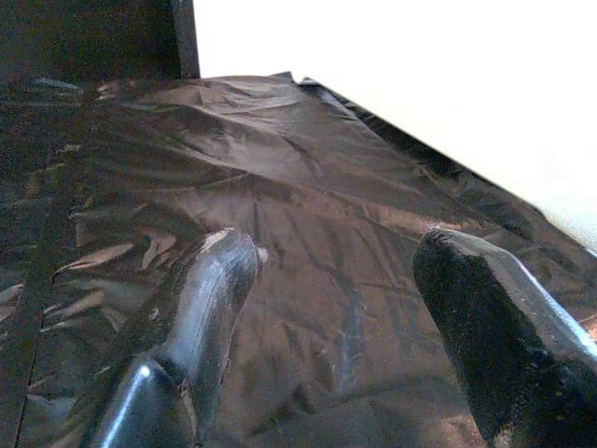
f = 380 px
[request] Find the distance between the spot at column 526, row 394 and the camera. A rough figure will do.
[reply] The depth is 6 cm.
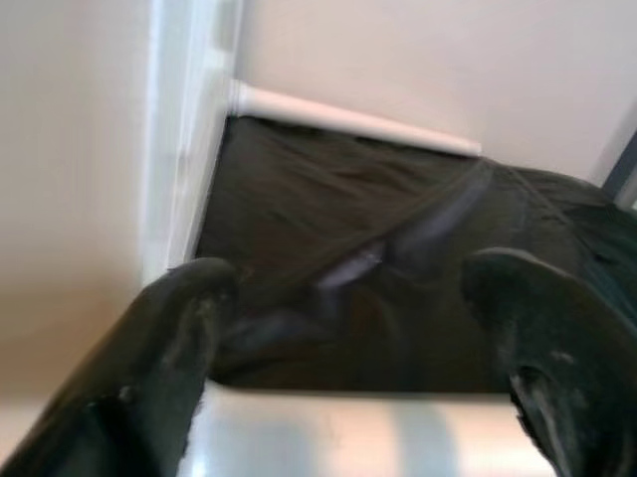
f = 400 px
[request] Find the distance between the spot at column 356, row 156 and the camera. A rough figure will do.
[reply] The depth is 50 cm.
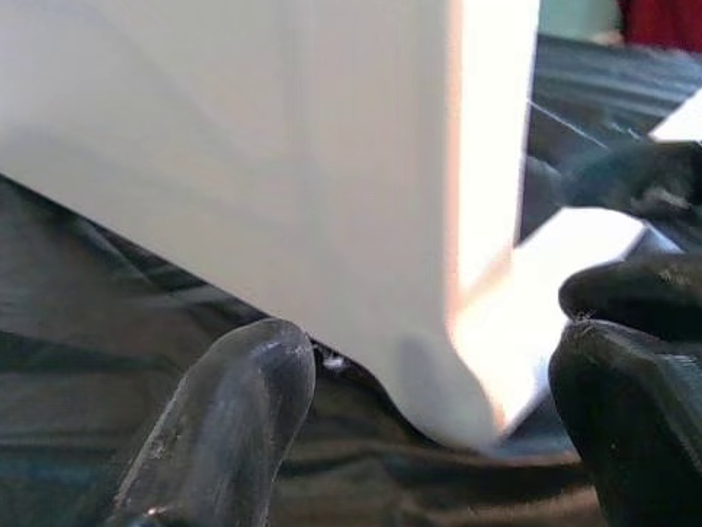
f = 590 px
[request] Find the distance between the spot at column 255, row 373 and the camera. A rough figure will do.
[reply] The depth is 8 cm.
